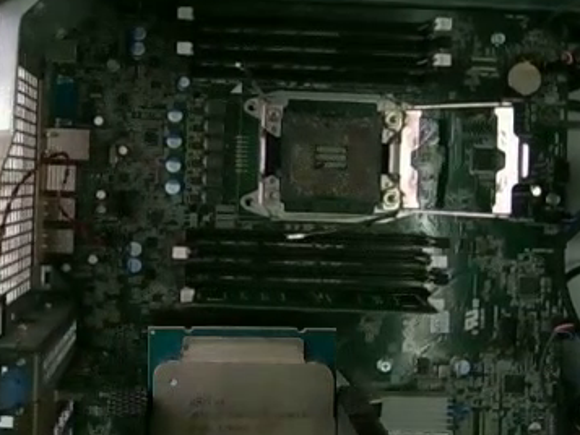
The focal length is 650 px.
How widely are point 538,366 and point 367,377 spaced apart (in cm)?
10.3

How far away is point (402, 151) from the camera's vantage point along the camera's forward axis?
1.250 ft

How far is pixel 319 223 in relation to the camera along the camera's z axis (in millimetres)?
384

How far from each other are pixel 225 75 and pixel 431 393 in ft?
0.729

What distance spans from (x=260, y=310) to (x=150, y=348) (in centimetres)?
22.7

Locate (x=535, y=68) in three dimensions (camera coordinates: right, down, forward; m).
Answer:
(0.144, -0.088, 0.395)

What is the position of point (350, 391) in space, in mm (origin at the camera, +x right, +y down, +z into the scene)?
(13, 40, 157)

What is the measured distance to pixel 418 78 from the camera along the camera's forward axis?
388mm

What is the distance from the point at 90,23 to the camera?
35.6 centimetres

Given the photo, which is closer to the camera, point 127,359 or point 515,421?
point 127,359

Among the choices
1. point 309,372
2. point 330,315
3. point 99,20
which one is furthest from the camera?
point 330,315

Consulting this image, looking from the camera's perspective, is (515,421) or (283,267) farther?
(515,421)

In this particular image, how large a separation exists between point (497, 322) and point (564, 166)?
101 mm

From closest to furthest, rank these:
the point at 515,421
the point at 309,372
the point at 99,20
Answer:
1. the point at 309,372
2. the point at 99,20
3. the point at 515,421

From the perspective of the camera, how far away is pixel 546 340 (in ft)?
1.352

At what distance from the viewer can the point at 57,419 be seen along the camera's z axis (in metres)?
0.305

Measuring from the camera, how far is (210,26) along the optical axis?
14.27 inches

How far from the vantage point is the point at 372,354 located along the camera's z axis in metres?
0.395

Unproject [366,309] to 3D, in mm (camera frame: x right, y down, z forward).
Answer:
(43, 52, 386)

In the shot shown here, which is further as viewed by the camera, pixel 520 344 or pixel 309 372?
pixel 520 344

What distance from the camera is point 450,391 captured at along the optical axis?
40.4cm

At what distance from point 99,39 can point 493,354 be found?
11.69 inches

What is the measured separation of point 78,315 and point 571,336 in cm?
28.2
